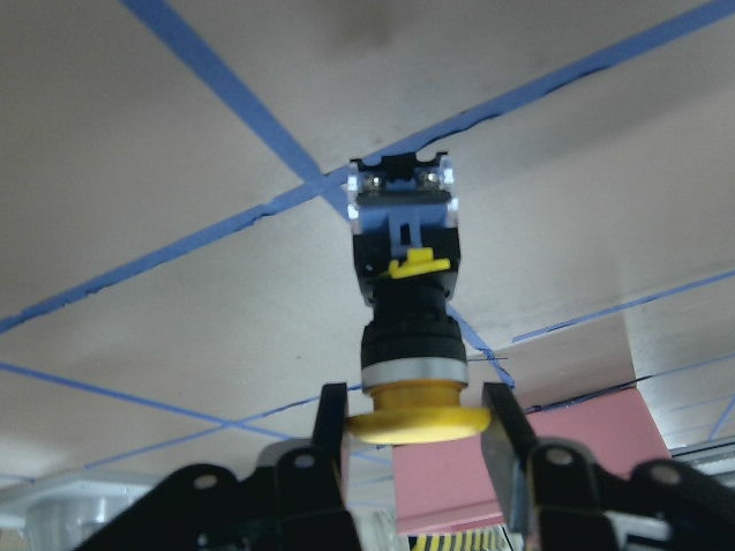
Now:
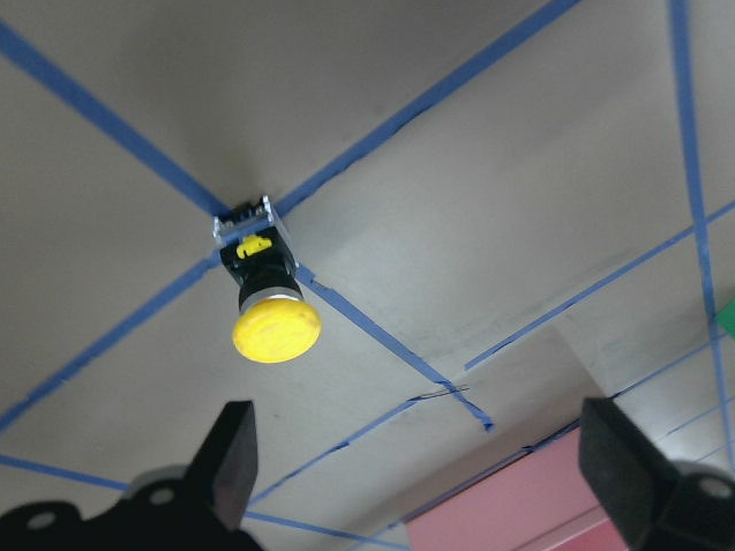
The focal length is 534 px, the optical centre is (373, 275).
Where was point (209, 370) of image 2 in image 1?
[236, 310]
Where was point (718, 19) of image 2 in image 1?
out of view
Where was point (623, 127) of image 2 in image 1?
out of view
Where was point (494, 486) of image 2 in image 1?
hidden
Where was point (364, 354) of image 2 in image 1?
hidden
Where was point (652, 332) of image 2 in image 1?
[718, 334]
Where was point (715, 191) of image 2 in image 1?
out of view
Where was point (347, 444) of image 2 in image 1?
hidden
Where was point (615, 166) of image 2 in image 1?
out of view
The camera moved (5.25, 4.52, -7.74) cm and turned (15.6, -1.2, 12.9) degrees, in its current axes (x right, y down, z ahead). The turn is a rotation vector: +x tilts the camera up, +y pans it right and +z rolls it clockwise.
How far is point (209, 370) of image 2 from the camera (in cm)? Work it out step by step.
In image 1: (236, 310)
Lens distortion: small
Corrected for the turn = (236, 310) rotated by (-15.6, 1.2, -12.9) degrees = (268, 492)
Disparity in y = 492 - 370 = 122 px
Pixels from centre = 492 - 275 = 217 px
Depth = (focal length · move down - pixels from centre · move ahead) / disparity = (534 · 4.52 - 217 · (-7.74)) / 122 = (2413.68 - (-1679.58)) / 122 = 4093.26 / 122 = 33.6 cm
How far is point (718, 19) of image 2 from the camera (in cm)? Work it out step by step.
In image 1: out of view, so can't triangulate
Estimated depth ≈ 29.3 cm
